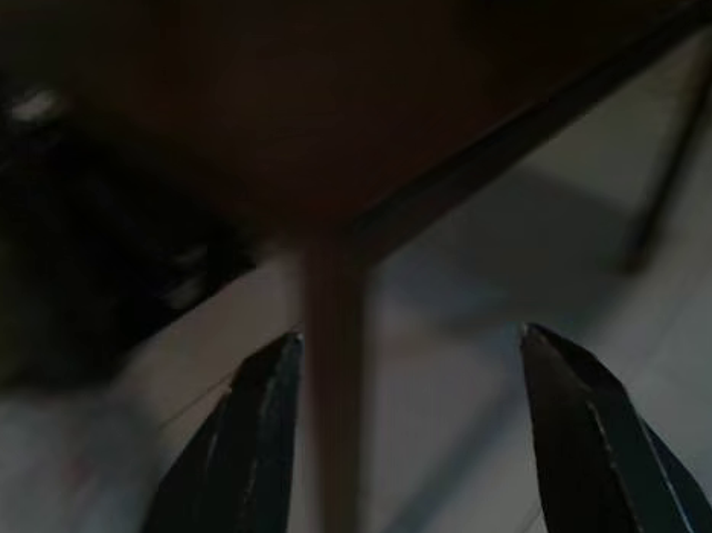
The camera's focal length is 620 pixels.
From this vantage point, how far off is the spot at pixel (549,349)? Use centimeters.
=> 10.2
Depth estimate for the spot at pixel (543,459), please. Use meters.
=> 0.096
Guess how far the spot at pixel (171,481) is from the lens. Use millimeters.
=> 79
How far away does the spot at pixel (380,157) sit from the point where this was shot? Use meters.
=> 0.411
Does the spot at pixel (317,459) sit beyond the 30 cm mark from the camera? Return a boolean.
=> true
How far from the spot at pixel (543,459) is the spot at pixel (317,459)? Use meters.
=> 0.462
